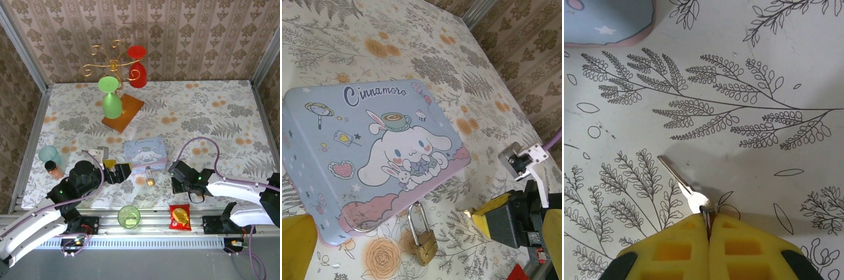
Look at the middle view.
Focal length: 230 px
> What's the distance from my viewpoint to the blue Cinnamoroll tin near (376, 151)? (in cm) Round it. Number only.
20
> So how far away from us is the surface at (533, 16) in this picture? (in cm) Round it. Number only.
71
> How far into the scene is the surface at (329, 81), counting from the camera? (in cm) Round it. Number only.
31
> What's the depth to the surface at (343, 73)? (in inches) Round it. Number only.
13
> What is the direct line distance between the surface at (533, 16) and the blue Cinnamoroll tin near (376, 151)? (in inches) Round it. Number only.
30
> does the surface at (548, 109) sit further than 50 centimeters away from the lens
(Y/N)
Y
